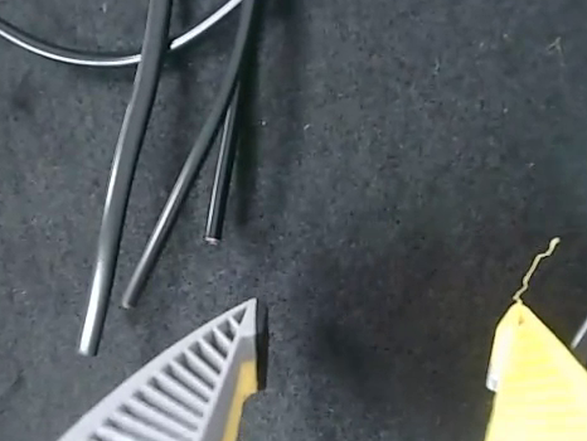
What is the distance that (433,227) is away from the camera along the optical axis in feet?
0.417

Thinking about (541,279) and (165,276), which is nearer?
(541,279)

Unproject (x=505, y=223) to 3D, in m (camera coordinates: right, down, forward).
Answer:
(0.045, 0.001, 0.123)

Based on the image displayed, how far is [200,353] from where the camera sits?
0.107 metres

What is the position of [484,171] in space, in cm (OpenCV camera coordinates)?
(4.1, -1.0, 12.5)

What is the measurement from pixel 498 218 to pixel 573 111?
27 mm

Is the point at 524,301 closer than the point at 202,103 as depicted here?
Yes

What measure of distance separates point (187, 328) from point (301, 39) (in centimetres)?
7.6

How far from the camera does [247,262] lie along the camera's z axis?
0.139m

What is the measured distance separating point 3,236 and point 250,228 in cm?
7.3

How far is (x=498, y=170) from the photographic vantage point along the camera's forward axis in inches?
4.87

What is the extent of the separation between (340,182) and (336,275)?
0.022 m

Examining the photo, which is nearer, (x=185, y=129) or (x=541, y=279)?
(x=541, y=279)

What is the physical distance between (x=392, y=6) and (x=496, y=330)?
2.96 inches

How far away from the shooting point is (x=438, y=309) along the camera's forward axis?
0.126m

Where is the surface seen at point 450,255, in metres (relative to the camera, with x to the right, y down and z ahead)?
(0.034, 0.008, 0.126)

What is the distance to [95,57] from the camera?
0.151 m

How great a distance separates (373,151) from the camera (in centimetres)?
13.1

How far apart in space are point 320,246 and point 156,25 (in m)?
0.067

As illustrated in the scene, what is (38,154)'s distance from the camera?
0.157 meters

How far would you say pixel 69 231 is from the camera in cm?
15.4
